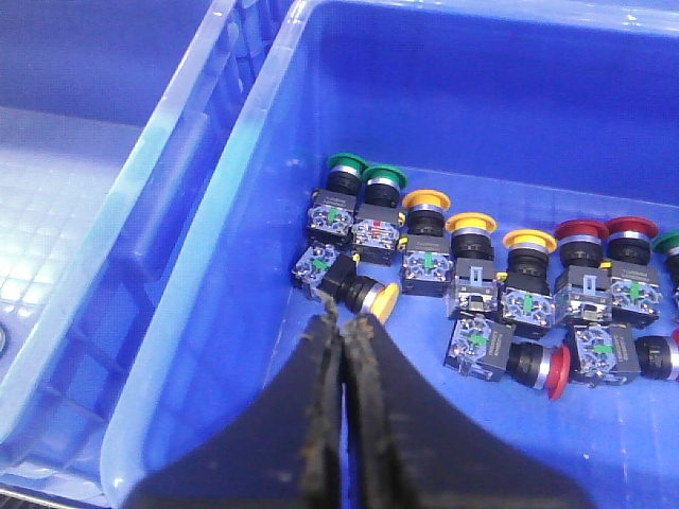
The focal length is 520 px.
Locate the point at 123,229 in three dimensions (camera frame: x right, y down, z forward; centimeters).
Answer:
(-10.6, -0.1, 25.5)

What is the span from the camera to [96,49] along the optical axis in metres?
0.423

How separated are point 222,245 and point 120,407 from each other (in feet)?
0.275

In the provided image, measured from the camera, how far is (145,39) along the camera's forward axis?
1.324 feet

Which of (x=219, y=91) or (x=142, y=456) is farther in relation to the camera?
(x=219, y=91)

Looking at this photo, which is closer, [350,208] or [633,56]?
[633,56]

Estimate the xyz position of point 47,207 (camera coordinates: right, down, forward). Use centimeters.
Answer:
(-25.3, -2.0, 45.3)

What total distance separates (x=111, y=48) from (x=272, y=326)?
0.257m

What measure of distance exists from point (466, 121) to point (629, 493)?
27.5cm

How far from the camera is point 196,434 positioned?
25.5cm

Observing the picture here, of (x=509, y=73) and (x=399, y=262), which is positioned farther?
(x=399, y=262)

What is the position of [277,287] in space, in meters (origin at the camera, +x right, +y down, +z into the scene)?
(-0.044, 0.040, 0.363)

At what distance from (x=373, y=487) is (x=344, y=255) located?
1.043ft

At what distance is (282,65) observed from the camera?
1.026ft

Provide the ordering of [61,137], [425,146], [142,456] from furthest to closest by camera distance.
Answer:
1. [61,137]
2. [425,146]
3. [142,456]

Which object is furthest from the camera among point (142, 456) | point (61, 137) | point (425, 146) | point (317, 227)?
point (61, 137)

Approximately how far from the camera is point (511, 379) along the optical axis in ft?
1.198

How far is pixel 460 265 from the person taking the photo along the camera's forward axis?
37.7 cm

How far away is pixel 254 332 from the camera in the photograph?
32.6 centimetres

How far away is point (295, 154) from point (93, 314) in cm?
16.9

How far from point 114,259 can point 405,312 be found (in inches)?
8.62

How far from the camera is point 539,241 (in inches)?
15.46

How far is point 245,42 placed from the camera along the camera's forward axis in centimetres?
37.9
